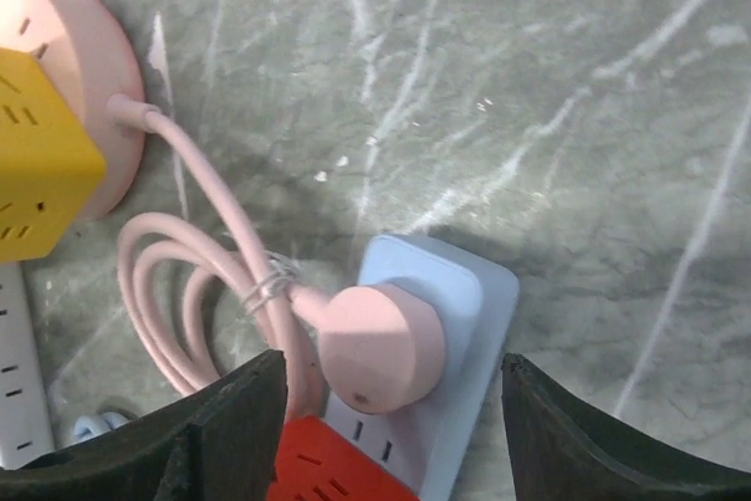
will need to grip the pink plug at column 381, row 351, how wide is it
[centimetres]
3.8cm.
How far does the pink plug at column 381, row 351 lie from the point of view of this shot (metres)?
0.151m.
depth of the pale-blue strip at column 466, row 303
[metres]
0.156m.
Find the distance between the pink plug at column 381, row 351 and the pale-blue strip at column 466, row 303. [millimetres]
28mm.
